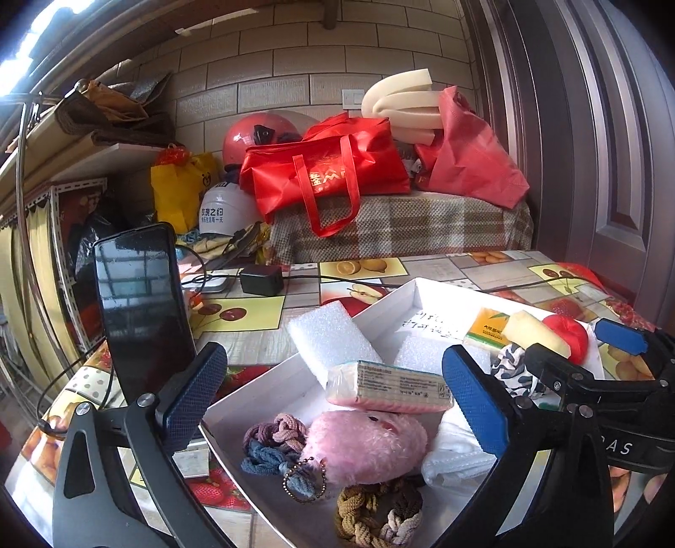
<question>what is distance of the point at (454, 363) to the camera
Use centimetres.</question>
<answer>It's about 9.5cm away.</answer>
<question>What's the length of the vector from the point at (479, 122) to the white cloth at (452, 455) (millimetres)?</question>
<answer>My estimate is 750mm.</answer>
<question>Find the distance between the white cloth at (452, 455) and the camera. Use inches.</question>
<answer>The white cloth at (452, 455) sits about 4.3in away.</answer>
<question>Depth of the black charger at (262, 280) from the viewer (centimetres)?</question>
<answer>Approximately 39.9cm.</answer>
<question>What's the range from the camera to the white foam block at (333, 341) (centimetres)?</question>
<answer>I'd say 19.9cm.</answer>
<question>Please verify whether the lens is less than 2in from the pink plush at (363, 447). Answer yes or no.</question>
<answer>no</answer>
